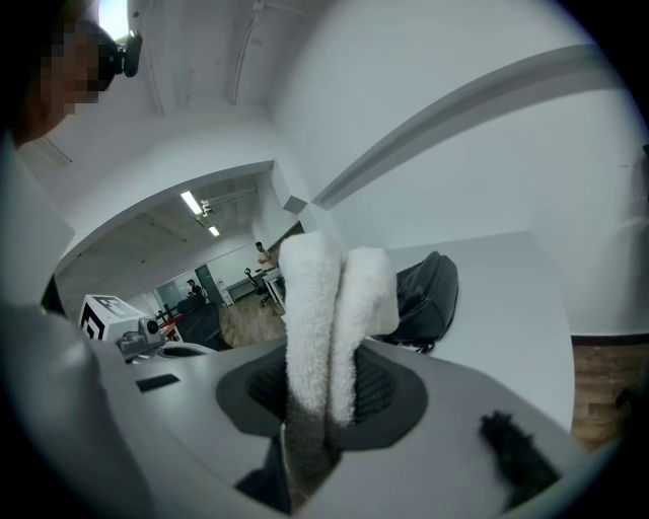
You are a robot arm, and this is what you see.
- est. distance the surface at (x=425, y=345) to the surface at (x=319, y=204) (cm): 168.7
- measured distance the surface at (x=264, y=136) to the surface at (x=437, y=295) (cm): 227.6
- true distance the surface at (x=247, y=137) to the surface at (x=445, y=182) (cm): 205.6
- range to the surface at (x=247, y=137) (cm): 142.1
